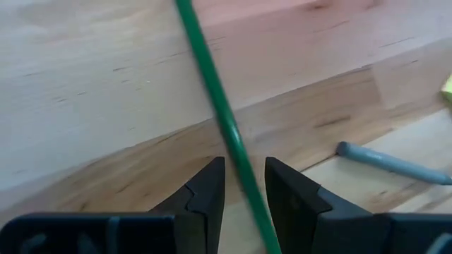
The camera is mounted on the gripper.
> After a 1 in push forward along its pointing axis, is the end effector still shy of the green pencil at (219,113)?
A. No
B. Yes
A.
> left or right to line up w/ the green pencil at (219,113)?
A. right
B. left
B.
